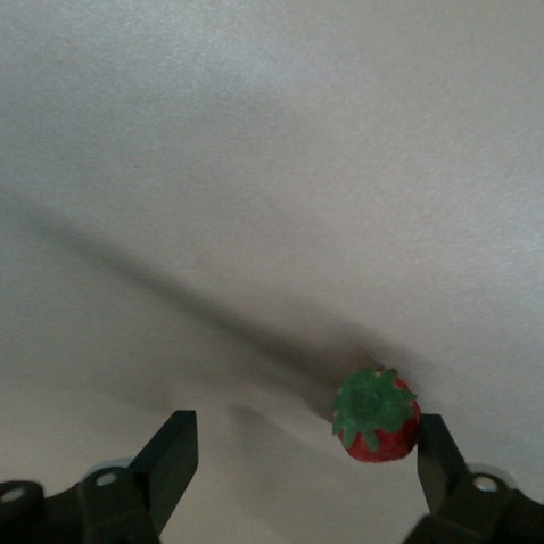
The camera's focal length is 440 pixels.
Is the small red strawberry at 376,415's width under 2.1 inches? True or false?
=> True
